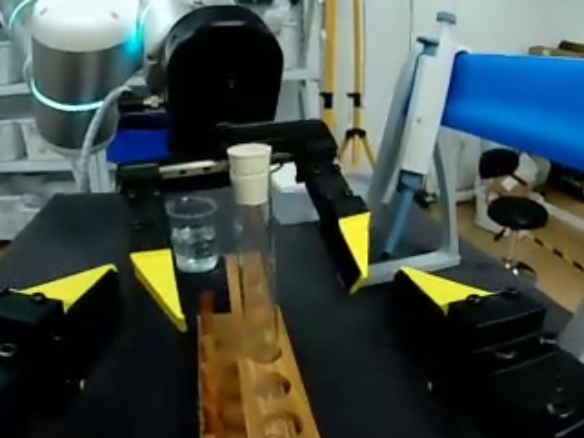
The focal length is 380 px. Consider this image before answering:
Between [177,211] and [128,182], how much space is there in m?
0.274

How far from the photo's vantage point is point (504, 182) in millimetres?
2082

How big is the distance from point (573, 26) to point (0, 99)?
4947 millimetres

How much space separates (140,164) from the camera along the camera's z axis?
211 millimetres

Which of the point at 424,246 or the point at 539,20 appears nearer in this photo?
the point at 424,246

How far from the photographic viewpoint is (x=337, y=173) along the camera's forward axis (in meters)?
0.232

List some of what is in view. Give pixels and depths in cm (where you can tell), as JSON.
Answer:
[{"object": "tube", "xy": [251, 248], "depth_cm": 19.4}, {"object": "beaker", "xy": [191, 231]}]

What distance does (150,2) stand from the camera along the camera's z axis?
0.294m

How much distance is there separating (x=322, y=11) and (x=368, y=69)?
836 millimetres

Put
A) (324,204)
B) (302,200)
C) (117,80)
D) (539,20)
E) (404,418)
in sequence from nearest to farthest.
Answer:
(324,204) → (404,418) → (117,80) → (302,200) → (539,20)

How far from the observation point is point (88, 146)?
33.2 cm

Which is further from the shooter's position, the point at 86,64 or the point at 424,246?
the point at 424,246

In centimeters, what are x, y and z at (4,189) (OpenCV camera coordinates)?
(-166.8, -8.2, 179.2)

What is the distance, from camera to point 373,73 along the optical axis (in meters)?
2.418

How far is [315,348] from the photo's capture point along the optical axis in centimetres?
35.9

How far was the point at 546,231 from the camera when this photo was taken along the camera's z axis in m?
2.154

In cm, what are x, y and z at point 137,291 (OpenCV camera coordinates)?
(-18.1, 9.4, 43.1)

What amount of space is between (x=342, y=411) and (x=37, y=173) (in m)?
2.360
